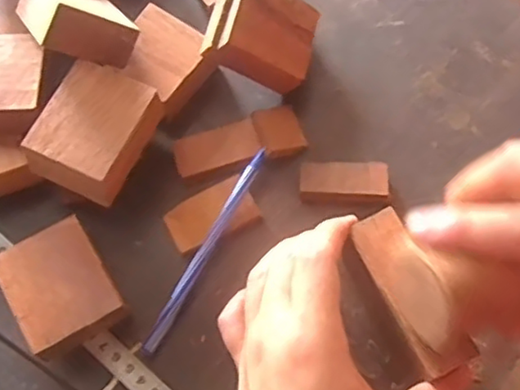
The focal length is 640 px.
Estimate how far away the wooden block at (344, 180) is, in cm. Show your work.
Edge pixels: (298, 182), (389, 182)
Actual size ~ 5.6 cm
Size in pixels = 389 - 298 = 91 px
Depth = focal length * actual size / size in pixels = 640 * 5.6 / 91 = 39.4 cm
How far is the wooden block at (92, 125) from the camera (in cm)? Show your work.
Edge pixels: (126, 72), (59, 187)
Actual size ~ 7.8 cm
Size in pixels = sqrt((126 - 59)**2 + (187 - 72)**2) = 133 px
Depth = focal length * actual size / size in pixels = 640 * 7.8 / 133 = 37.5 cm
